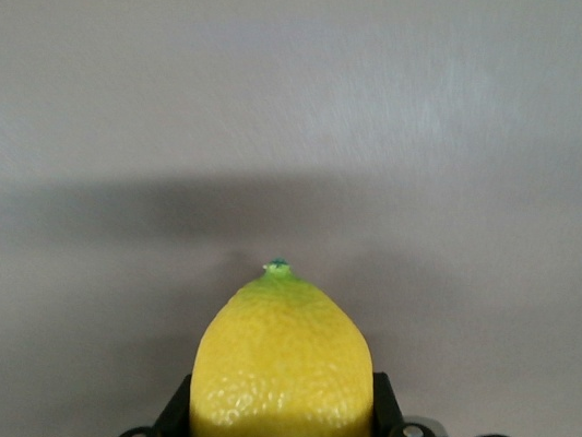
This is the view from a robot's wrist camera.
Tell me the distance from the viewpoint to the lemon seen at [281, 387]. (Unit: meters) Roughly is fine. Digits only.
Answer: 0.11
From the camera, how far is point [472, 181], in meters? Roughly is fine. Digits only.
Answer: 0.18
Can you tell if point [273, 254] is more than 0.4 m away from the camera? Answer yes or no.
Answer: no
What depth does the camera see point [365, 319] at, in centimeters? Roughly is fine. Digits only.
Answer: 20
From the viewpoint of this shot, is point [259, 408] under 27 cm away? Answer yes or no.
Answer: yes
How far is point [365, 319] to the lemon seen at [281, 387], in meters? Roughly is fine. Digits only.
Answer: 0.09
